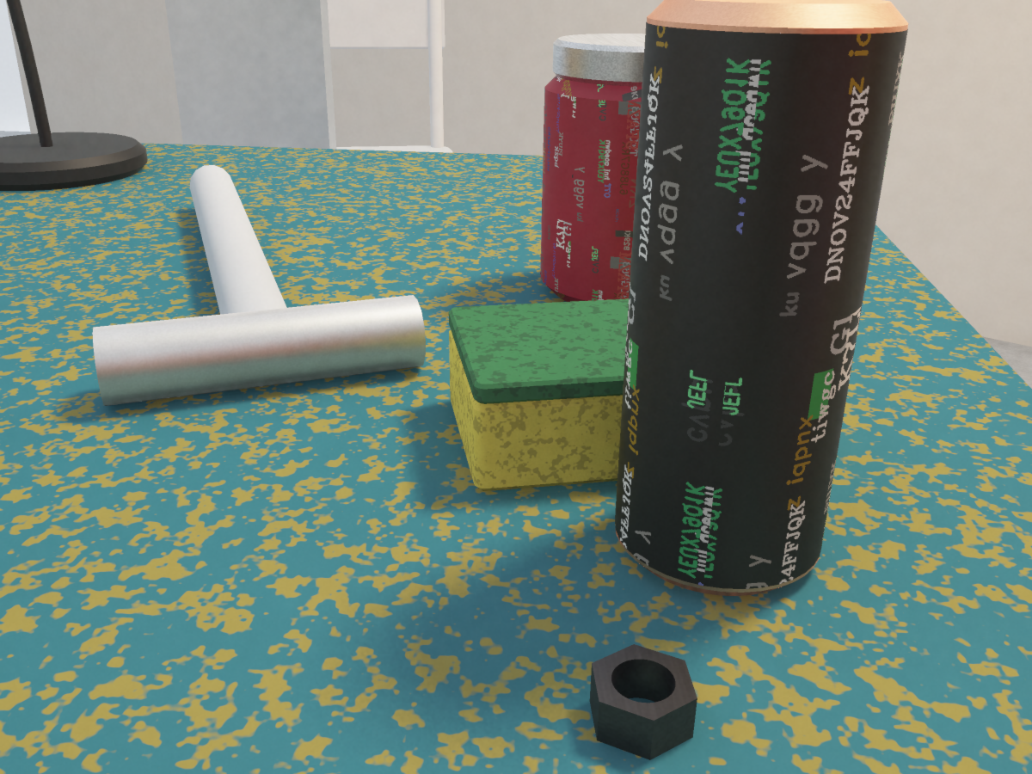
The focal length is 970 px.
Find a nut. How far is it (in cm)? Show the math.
Position in the image: (637, 719)
Endpoints: (590, 697), (696, 707)
Apparent size = sqrt((696 - 590)^2 + (707 - 697)^2) = 106 px
Real size ≈ 2.1 cm
Depth = focal length * real size / apparent size = 970 * 2.1 / 106 = 19.2 cm
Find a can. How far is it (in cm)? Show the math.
Position in the image: (748, 279)
Endpoints: (630, 287), (862, 301)
Apparent size = sqrt((862 - 630)^2 + (301 - 287)^2) = 232 px
Real size ≈ 5.0 cm
Depth = focal length * real size / apparent size = 970 * 5.0 / 232 = 20.9 cm
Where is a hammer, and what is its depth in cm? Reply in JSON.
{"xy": [253, 325], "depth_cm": 33.2}
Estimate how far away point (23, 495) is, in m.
0.274
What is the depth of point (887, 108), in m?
0.194
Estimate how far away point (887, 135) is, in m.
0.199
